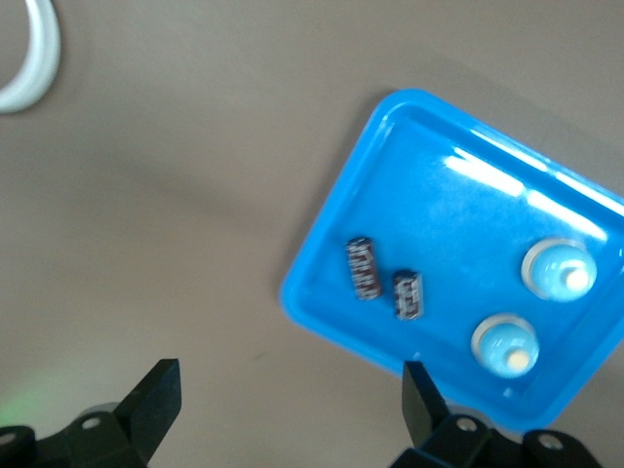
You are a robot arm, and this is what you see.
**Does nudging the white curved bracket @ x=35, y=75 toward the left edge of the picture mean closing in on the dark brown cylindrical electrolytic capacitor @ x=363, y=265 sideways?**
no

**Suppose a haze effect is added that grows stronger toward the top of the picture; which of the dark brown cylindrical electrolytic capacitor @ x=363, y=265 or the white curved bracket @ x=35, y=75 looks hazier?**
the white curved bracket

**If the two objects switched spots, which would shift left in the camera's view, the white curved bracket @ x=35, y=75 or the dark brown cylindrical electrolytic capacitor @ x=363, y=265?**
the dark brown cylindrical electrolytic capacitor

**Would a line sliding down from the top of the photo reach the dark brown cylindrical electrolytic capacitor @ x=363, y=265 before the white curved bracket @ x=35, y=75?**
no

